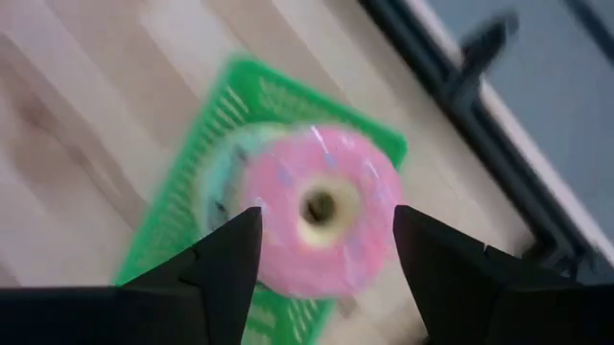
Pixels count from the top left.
Prompt: From the spot at (336,143), how far is the pink-frosted donut at (321,207) in cm?
Response: 3.0 cm.

Prompt: i need the depth for the green basket at (192,182)
(Unit: cm)
Response: 17.1 cm.

Prompt: Camera distance of the pink-frosted donut at (321,207) in cm?
Response: 14.5 cm.

